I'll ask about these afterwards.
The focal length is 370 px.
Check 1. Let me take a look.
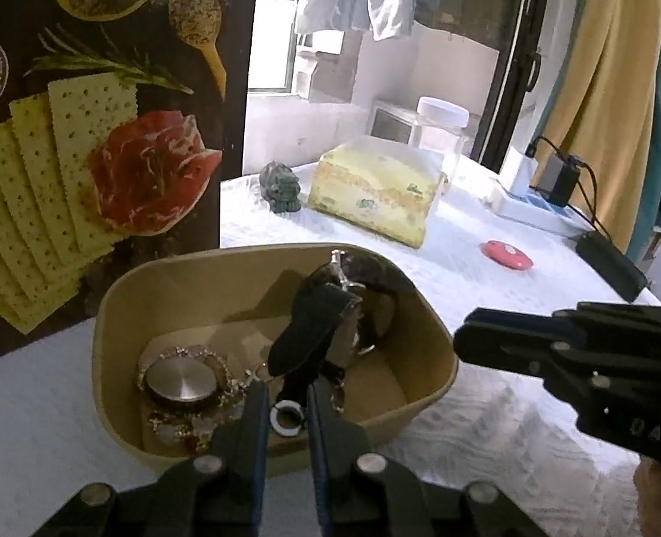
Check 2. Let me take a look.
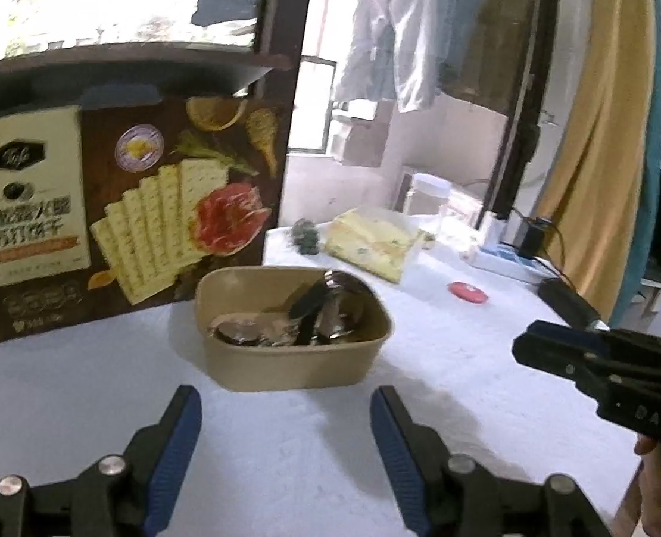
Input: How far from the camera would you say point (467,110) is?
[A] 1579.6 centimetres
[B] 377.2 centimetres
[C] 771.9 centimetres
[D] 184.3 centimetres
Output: D
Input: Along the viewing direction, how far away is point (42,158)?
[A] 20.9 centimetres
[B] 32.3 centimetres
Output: A
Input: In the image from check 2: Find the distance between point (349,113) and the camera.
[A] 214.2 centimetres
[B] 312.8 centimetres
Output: A
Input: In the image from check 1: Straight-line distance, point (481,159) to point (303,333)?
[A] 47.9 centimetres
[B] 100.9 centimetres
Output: B
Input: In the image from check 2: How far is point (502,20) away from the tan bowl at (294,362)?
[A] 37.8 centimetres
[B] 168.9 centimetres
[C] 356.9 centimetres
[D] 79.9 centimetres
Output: B
